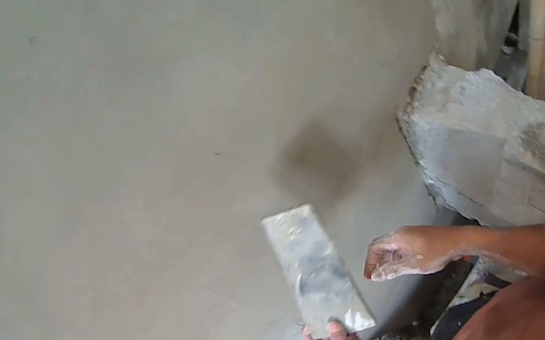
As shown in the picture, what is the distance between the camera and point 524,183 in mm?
533

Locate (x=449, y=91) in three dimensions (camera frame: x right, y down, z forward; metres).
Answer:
(0.383, -0.173, 0.608)

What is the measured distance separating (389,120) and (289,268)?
386 mm

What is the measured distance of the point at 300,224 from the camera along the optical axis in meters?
0.371

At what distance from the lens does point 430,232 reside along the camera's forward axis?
1.226ft

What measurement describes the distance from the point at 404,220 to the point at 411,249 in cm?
62.0

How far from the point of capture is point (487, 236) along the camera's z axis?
338mm

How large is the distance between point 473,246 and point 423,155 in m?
0.470

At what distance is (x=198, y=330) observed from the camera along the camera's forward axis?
18.60 inches

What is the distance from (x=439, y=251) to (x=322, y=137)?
0.244m

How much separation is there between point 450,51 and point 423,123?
0.851ft

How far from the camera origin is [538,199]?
0.526 meters

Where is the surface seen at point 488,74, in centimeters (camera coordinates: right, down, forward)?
(47.4, -21.5, 57.2)

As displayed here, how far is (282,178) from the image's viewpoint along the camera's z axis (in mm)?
466

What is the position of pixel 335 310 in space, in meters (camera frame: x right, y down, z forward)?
(0.081, 0.188, 0.392)

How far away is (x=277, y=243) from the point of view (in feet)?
1.266

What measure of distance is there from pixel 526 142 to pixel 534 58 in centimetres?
63.8

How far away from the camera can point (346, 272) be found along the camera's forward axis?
14.94 inches
